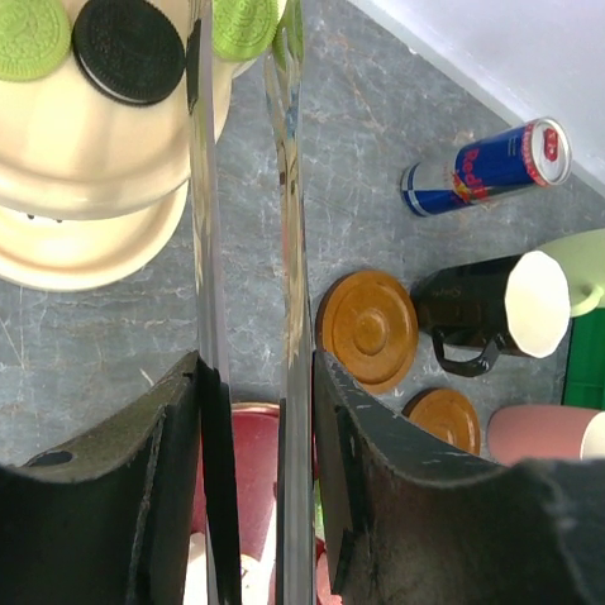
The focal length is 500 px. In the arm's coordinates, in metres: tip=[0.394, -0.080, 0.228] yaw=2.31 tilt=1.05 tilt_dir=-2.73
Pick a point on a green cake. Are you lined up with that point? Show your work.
Green cake: at (244, 22)
Where the gripper would land if it went straight down: (106, 358)
Offset right in the image ~ 0.008 m
Offset up in the image ~ 0.129 m
Image right, in the arm's axes = (cos(yaw), sin(yaw)) = (cos(2.31), sin(2.31)) = (-0.674, 0.739)
Image up, in the arm's axes = (-sin(yaw), cos(yaw)) = (-0.739, -0.674)
Move = offset right * image right + offset up * image up = 0.008 * (-0.674, 0.739) + 0.129 * (-0.739, -0.674) = (-0.101, -0.081) m
Goal = tip + move = (0.394, -0.080) + (-0.101, -0.081) = (0.293, -0.161) m
Distance to move = sqrt((-0.101)**2 + (-0.081)**2) = 0.129 m
Lined up (within 0.02 m)? 0.129 >= 0.02, so no
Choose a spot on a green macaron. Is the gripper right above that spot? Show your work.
Green macaron: at (4, 33)
Where the gripper would land if it went straight down: (106, 358)
Offset right in the image ~ -0.072 m
Offset up in the image ~ 0.123 m
Image right, in the arm's axes = (cos(yaw), sin(yaw)) = (cos(2.31), sin(2.31)) = (-0.674, 0.739)
Image up, in the arm's axes = (-sin(yaw), cos(yaw)) = (-0.739, -0.674)
Move = offset right * image right + offset up * image up = -0.072 * (-0.674, 0.739) + 0.123 * (-0.739, -0.674) = (-0.042, -0.136) m
Goal = tip + move = (0.394, -0.080) + (-0.042, -0.136) = (0.352, -0.216) m
Distance to move = sqrt((-0.042)**2 + (-0.136)**2) = 0.142 m
Lined up (within 0.02 m)? 0.142 >= 0.02, so no
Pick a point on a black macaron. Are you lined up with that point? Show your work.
Black macaron: at (128, 48)
Where the gripper would land if it went straight down: (106, 358)
Offset right in the image ~ -0.026 m (as if seen from straight overhead; perspective puts the point's pixel right of the landing spot)
Offset up in the image ~ 0.130 m
Image right, in the arm's axes = (cos(yaw), sin(yaw)) = (cos(2.31), sin(2.31)) = (-0.674, 0.739)
Image up, in the arm's axes = (-sin(yaw), cos(yaw)) = (-0.739, -0.674)
Move = offset right * image right + offset up * image up = -0.026 * (-0.674, 0.739) + 0.130 * (-0.739, -0.674) = (-0.079, -0.107) m
Goal = tip + move = (0.394, -0.080) + (-0.079, -0.107) = (0.315, -0.187) m
Distance to move = sqrt((-0.079)**2 + (-0.107)**2) = 0.133 m
Lined up (within 0.02 m)? 0.133 >= 0.02, so no
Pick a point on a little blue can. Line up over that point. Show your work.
Little blue can: at (481, 166)
Where the gripper would land if it went straight down: (106, 358)
Offset right in the image ~ 0.267 m
Offset up in the image ~ 0.150 m
Image right, in the arm's axes = (cos(yaw), sin(yaw)) = (cos(2.31), sin(2.31)) = (-0.674, 0.739)
Image up, in the arm's axes = (-sin(yaw), cos(yaw)) = (-0.739, -0.674)
Move = offset right * image right + offset up * image up = 0.267 * (-0.674, 0.739) + 0.150 * (-0.739, -0.674) = (-0.291, 0.096) m
Goal = tip + move = (0.394, -0.080) + (-0.291, 0.096) = (0.103, 0.016) m
Distance to move = sqrt((-0.291)**2 + 0.096**2) = 0.306 m
Lined up before the move (within 0.02 m)? 0.306 >= 0.02, so no
